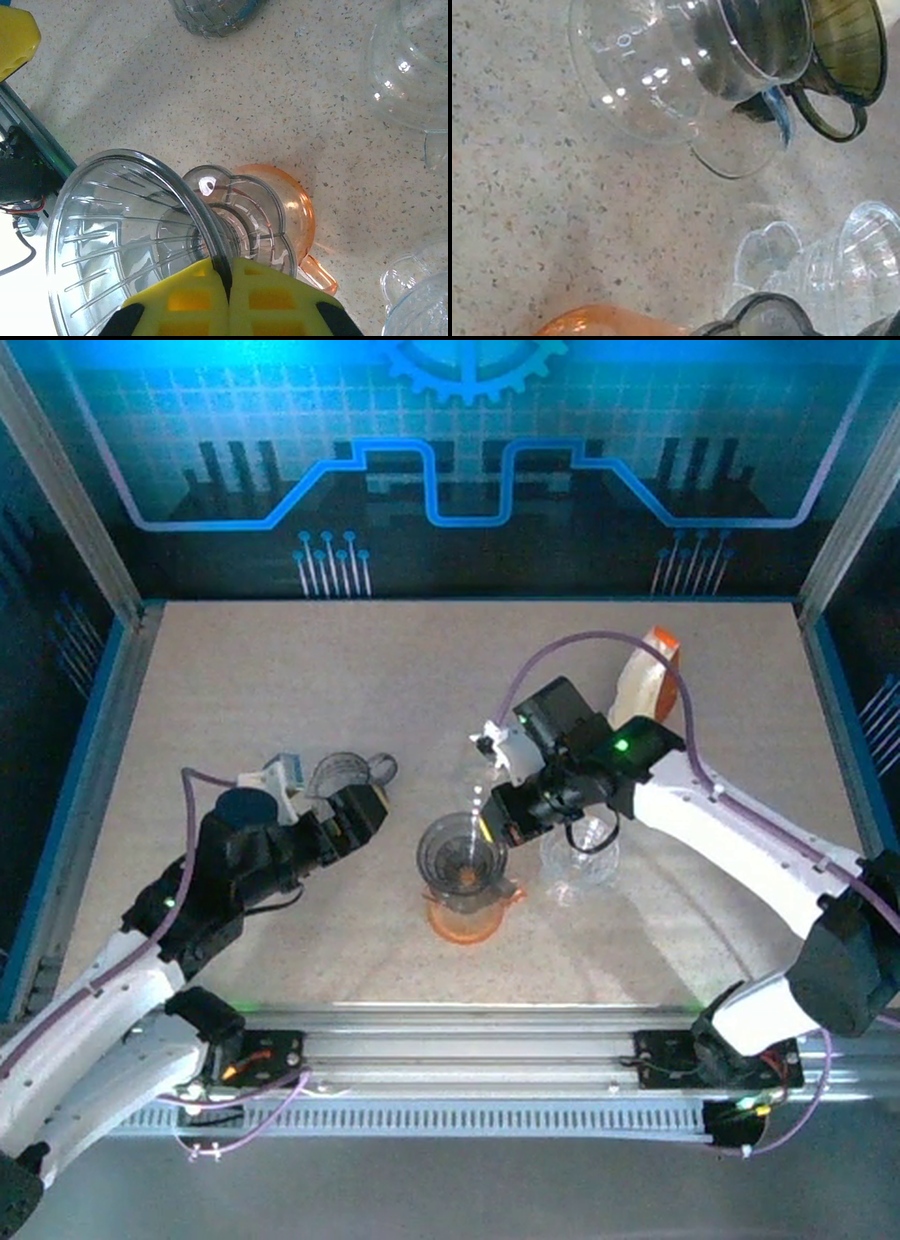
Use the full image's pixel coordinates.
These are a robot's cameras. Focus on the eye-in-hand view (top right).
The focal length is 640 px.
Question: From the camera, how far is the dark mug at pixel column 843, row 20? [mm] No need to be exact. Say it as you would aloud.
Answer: Four hundred nineteen millimetres

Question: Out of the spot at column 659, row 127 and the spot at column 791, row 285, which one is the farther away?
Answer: The spot at column 791, row 285

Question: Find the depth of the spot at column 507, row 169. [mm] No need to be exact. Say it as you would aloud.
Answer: Two hundred ninety-two millimetres

